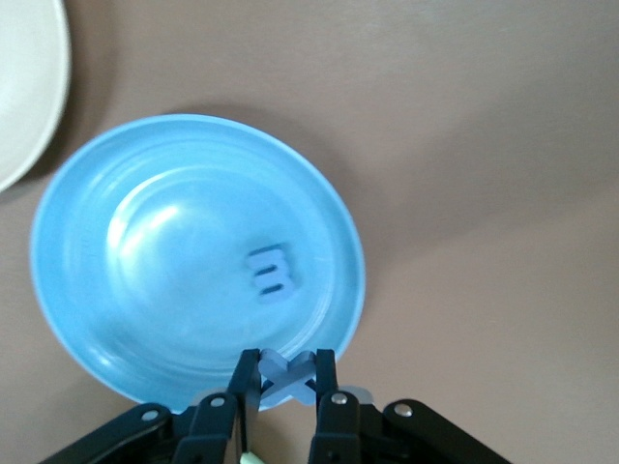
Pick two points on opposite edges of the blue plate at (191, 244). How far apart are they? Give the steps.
True span ≈ 19.3 cm
Opposite edges: (40, 306), (341, 202)
Span in pixels = √((341 - 40)² + (306 - 202)²) = 318 px
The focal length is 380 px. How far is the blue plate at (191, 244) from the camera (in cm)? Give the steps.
Depth = focal length · true span / span in pixels = 380 · 19.3 / 318 = 23.1 cm
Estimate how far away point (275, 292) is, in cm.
24.5
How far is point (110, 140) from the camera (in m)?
0.20
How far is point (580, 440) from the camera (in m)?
0.30
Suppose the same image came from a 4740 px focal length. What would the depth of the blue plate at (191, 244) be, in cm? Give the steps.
Depth = focal length · true span / span in pixels = 4740 · 19.3 / 318 = 287.7 cm
